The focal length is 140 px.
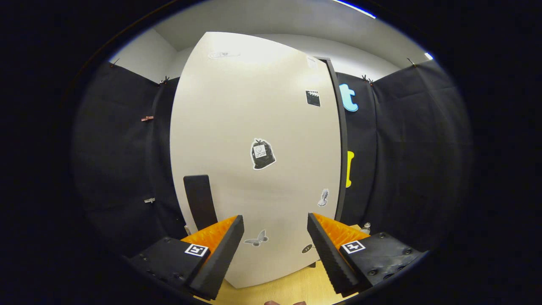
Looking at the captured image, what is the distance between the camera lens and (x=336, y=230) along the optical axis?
0.096 m

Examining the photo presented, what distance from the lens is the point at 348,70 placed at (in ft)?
3.024

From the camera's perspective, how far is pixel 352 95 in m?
0.939

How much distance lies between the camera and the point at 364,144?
3.166 ft

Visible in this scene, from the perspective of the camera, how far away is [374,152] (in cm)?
96.4

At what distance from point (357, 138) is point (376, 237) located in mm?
1106

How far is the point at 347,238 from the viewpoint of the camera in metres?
0.080

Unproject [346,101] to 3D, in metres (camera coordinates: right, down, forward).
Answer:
(0.593, -0.537, 0.950)

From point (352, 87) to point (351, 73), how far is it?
0.220 m

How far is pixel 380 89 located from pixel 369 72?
0.307 meters

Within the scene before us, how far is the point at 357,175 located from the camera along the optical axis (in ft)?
3.222

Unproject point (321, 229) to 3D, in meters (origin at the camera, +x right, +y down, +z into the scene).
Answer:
(0.042, 0.073, 0.104)

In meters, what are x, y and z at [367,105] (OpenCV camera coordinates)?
(0.820, -0.535, 0.941)

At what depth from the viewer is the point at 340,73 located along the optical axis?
0.924 m

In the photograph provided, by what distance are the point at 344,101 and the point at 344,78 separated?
11.28 inches

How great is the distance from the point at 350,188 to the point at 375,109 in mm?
852

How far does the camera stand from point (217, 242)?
0.085 meters
